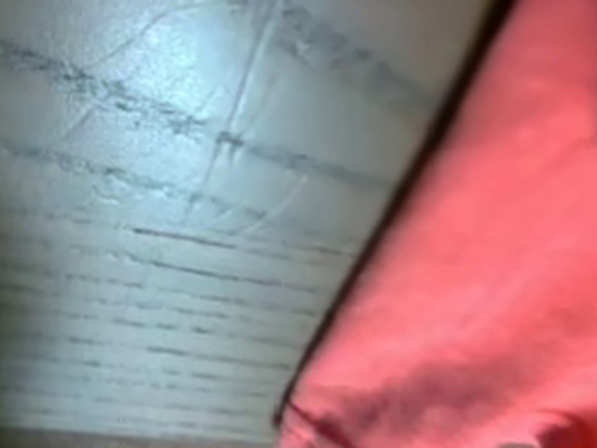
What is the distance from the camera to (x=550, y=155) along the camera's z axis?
5.10 inches

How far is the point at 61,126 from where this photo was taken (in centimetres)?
11.6

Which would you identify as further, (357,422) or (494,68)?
(357,422)

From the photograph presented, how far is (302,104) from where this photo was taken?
0.120 metres

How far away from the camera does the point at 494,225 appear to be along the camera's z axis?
0.140 meters

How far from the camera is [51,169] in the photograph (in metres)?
0.122

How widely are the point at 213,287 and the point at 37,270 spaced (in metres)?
0.031

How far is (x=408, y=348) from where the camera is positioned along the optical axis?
16.2cm

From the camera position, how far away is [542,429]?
187 millimetres

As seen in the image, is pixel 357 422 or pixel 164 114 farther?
pixel 357 422

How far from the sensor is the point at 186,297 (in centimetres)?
14.6

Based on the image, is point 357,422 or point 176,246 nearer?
point 176,246

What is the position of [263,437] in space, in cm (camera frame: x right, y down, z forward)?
(-0.8, 4.9, 18.3)

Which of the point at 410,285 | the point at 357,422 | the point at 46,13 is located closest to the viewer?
the point at 46,13

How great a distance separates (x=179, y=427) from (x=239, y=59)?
9.5cm

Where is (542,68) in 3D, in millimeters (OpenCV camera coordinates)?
(37, -24, 118)

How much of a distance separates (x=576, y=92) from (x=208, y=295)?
0.073 metres

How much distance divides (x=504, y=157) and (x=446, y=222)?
0.64 inches

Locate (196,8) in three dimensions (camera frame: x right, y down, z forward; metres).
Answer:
(-0.014, -0.030, 0.106)

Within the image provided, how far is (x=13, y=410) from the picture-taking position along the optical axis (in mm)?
163

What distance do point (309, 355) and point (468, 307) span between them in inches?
1.34

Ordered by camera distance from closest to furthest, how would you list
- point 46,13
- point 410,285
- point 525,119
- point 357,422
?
point 46,13 < point 525,119 < point 410,285 < point 357,422

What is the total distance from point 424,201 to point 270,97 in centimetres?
3.4
